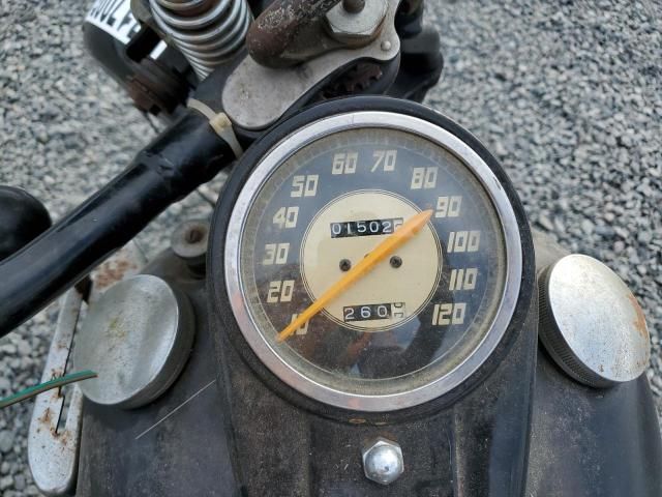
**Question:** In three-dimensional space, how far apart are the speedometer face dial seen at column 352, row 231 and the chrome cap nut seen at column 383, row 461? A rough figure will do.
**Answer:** 10 centimetres.

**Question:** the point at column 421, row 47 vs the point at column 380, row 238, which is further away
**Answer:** The point at column 421, row 47.

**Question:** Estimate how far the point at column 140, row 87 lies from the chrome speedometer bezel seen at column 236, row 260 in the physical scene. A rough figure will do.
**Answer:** 12 centimetres.

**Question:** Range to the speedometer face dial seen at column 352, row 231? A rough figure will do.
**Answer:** 42 centimetres.

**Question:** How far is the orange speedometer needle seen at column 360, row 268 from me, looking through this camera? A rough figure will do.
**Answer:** 41 centimetres.

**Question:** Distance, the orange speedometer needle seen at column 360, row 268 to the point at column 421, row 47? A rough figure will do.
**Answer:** 19 centimetres.

